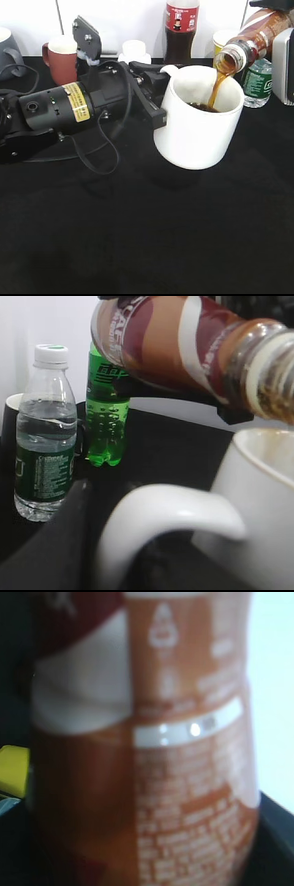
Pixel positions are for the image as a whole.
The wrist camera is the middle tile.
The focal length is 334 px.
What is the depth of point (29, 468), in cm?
32.5
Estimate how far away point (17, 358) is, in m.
0.535
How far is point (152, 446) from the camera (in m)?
0.556
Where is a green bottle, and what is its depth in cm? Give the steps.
Pixel: (106, 416)
Opposite edges: (85, 404), (128, 407)
Span in the image = √((128 - 85)² + (407 - 404)²) = 43 px
Actual span ≈ 6.3 cm
Depth = focal length · actual span / span in the image = 334 · 6.3 / 43 = 48.9 cm
